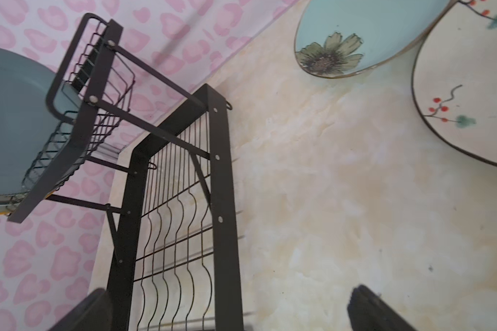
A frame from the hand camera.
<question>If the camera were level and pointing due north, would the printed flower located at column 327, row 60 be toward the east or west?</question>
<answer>east</answer>
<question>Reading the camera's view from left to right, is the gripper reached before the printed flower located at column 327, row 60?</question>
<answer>yes</answer>
